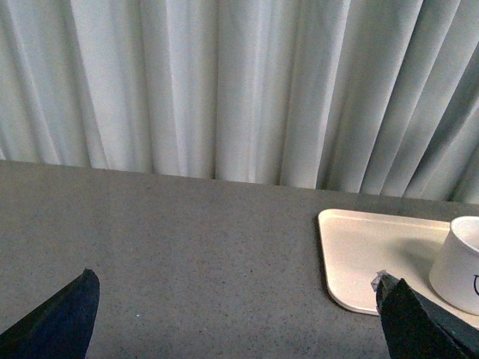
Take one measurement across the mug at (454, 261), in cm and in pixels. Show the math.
Actual size ≈ 10.3 cm
Opposite edges: (454, 219), (454, 306)
Size in pixels = 306 − 219 = 87 px
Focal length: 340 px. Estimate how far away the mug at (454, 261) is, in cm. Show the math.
Depth = focal length × actual size / size in pixels = 340 × 10.3 / 87 = 40.3 cm
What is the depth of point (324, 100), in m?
0.57
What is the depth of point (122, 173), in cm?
73.6
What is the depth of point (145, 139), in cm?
69.9
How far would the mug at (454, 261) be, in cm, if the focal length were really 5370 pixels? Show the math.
Depth = focal length × actual size / size in pixels = 5370 × 10.3 / 87 = 635.8 cm
